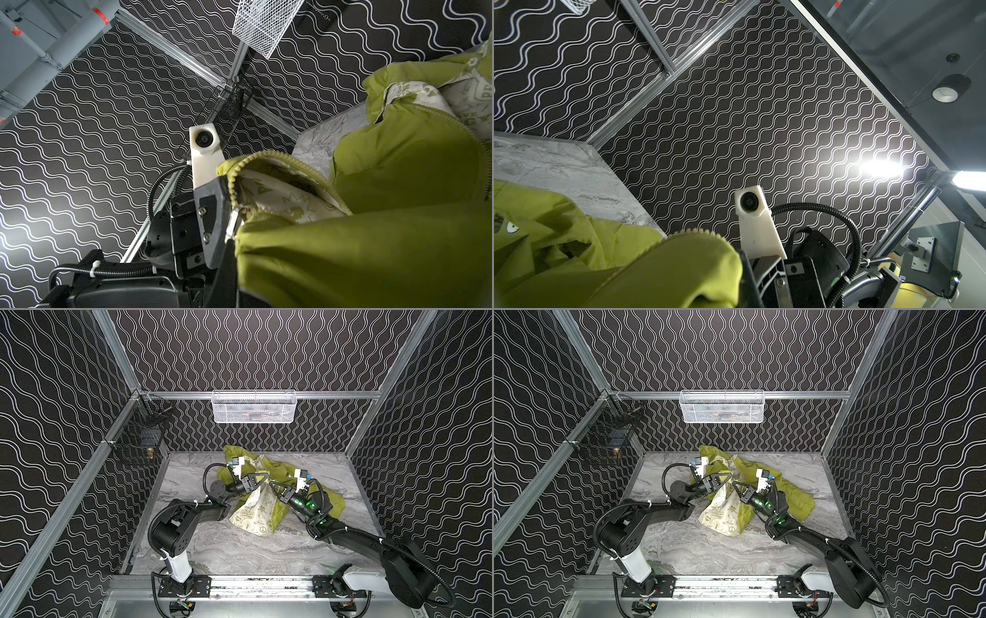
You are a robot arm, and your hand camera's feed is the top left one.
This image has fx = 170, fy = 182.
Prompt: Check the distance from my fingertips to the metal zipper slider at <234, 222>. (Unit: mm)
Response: about 16 mm

